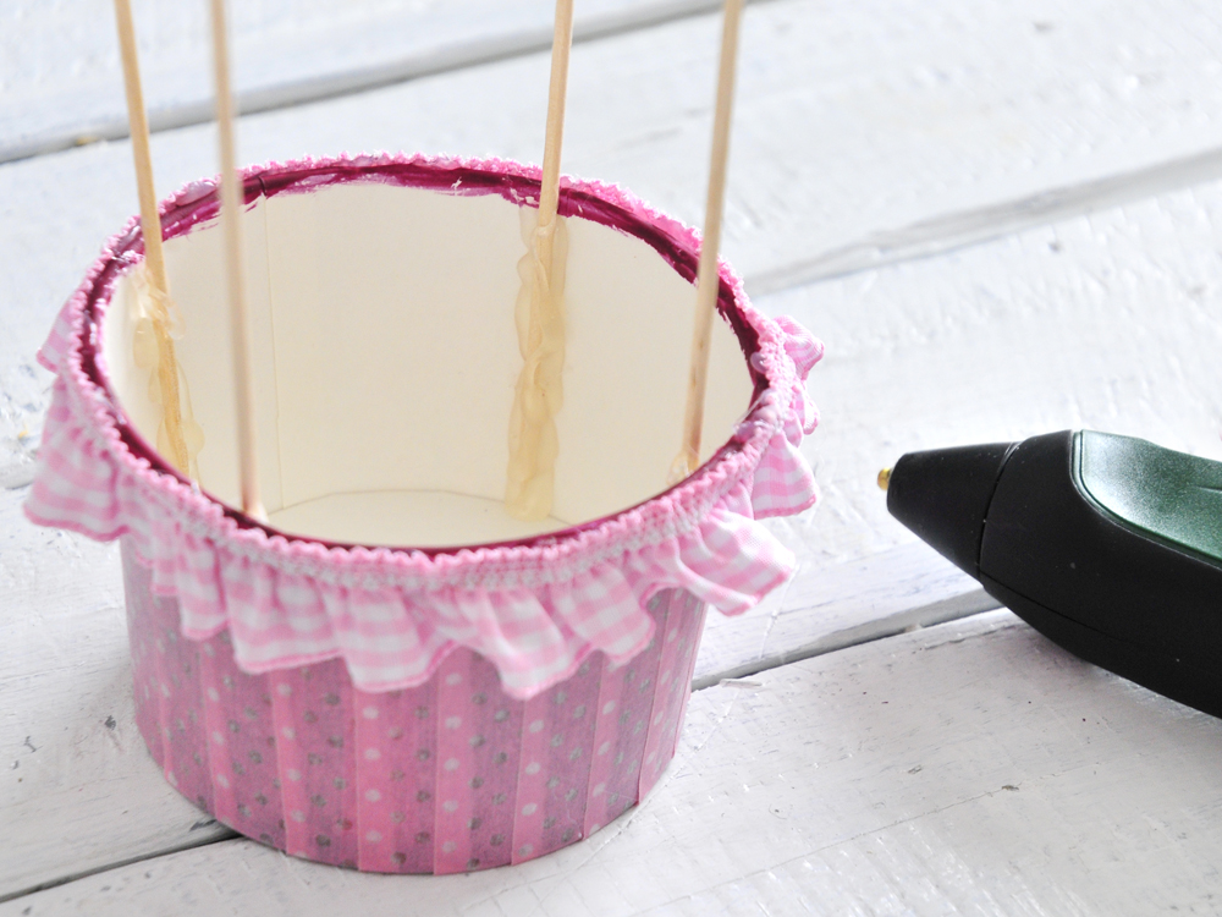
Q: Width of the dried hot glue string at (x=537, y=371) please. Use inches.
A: 0.3
